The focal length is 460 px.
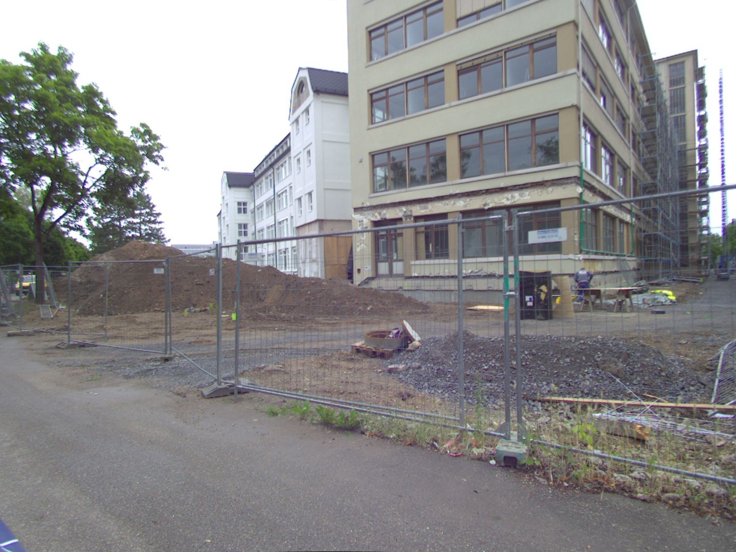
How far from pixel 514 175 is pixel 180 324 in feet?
57.3

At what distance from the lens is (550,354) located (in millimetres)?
6449

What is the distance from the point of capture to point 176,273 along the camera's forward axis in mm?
20704

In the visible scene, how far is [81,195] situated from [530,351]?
20.5 m

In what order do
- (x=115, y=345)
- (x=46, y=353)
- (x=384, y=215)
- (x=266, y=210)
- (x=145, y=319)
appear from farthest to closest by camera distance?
(x=266, y=210), (x=384, y=215), (x=145, y=319), (x=115, y=345), (x=46, y=353)

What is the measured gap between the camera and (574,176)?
22.1 m

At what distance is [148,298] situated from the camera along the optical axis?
19.3 m

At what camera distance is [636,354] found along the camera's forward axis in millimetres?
6273

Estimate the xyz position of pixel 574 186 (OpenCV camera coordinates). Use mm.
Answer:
(9590, -4078, 22174)

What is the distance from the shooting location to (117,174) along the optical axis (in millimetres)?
18701

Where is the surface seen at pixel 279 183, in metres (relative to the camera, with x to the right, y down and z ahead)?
(-12.52, -12.60, 63.61)

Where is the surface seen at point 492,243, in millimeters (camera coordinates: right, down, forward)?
(7989, -2033, 30320)

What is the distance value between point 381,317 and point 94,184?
14.5 meters

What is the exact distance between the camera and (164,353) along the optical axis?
346 inches

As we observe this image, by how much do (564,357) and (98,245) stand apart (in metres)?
81.5

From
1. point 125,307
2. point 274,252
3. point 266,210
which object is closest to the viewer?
point 125,307

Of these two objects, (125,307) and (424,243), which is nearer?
(125,307)

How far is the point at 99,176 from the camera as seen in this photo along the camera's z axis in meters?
19.9

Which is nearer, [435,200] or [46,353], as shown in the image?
[46,353]

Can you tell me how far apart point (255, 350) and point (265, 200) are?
209 ft

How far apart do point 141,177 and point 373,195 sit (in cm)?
1383

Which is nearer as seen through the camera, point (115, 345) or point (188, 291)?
point (115, 345)

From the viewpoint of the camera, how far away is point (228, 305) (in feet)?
64.4
